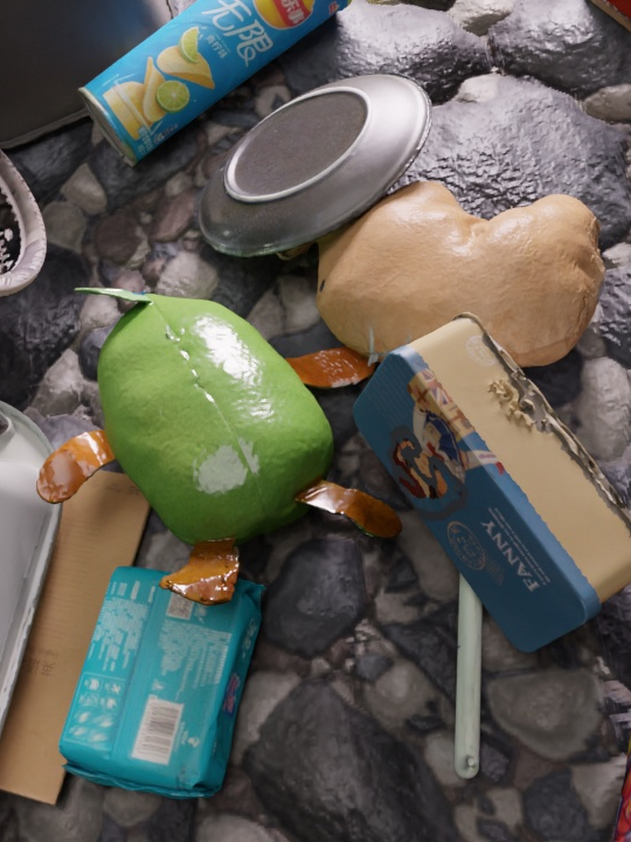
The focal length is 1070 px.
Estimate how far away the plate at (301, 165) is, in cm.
73.2
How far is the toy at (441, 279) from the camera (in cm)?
67.7
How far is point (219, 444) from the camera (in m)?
0.615
